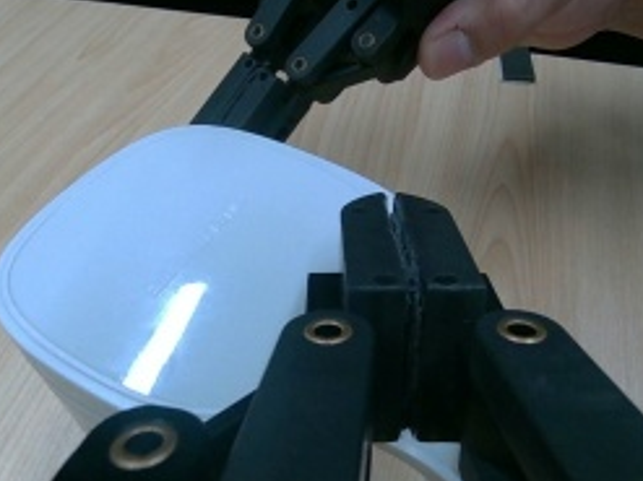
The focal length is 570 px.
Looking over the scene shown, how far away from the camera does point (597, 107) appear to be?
1.135 feet

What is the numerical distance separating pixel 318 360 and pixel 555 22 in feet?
0.541

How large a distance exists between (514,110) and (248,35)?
213mm

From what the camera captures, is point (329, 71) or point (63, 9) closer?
point (329, 71)

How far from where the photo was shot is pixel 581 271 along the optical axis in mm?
260

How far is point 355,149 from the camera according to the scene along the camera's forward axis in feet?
1.066

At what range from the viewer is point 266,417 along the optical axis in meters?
0.061

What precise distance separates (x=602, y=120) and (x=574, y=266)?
0.124m

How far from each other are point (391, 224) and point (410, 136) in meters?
0.235

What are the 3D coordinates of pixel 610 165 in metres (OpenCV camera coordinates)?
(0.163, -0.042, 0.310)

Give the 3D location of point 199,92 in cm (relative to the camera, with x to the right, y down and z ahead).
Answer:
(-7.8, -9.5, 36.7)

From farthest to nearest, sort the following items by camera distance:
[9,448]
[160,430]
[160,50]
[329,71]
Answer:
[160,50] > [9,448] > [329,71] > [160,430]

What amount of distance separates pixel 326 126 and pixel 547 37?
16.5 centimetres

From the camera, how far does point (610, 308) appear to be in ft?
0.804

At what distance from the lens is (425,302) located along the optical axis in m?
0.082

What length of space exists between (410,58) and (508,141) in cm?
17.0

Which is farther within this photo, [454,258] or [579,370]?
[454,258]

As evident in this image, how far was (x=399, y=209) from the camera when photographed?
11.3cm

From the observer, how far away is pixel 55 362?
95 millimetres

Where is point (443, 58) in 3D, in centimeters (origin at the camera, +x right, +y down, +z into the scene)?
(3.7, -5.5, 17.0)

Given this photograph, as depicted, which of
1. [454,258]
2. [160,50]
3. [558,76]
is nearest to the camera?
[454,258]

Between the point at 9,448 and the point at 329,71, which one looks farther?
the point at 9,448

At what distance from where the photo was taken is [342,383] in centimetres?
6.6
